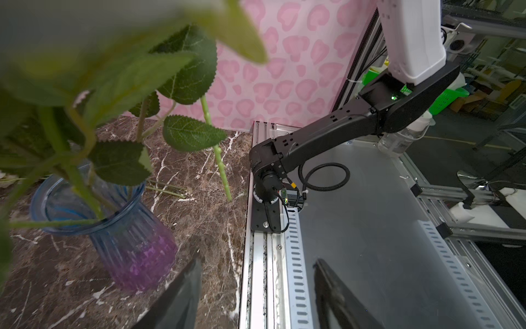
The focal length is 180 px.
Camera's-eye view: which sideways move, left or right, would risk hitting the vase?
left
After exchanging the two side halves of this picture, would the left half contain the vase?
no
